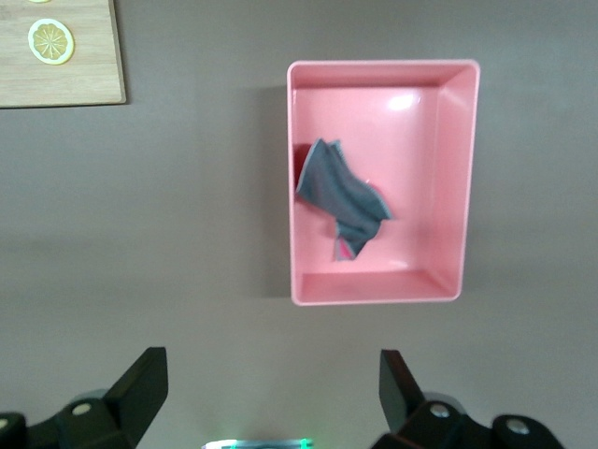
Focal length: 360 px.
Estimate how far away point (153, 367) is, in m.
0.135
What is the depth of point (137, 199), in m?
0.572
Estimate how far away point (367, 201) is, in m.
0.569
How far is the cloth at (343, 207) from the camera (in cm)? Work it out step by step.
Physical size ≈ 16.9 cm
Edges: (306, 158), (369, 241)
Apparent size = √((369 - 306)² + (241 - 158)²) = 104 px
Distance = focal length × physical size / apparent size = 360 × 16.9 / 104 = 58.5 cm
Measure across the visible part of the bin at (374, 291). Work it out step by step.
Physical size ≈ 32.8 cm
Edges: (383, 60), (385, 302)
Apparent size = √((385 - 383)² + (302 - 60)²) = 242 px
